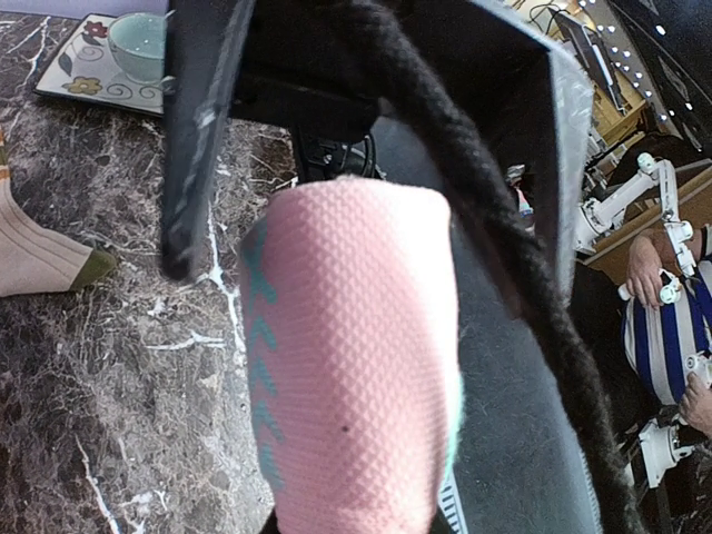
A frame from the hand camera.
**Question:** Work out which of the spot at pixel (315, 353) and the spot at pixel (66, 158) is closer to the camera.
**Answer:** the spot at pixel (315, 353)

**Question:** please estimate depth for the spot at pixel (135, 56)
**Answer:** about 0.338 meters

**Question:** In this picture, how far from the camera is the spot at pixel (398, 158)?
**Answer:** about 0.635 meters

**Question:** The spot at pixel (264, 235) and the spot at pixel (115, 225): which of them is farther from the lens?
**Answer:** the spot at pixel (115, 225)

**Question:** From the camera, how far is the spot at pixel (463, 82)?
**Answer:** about 0.108 meters

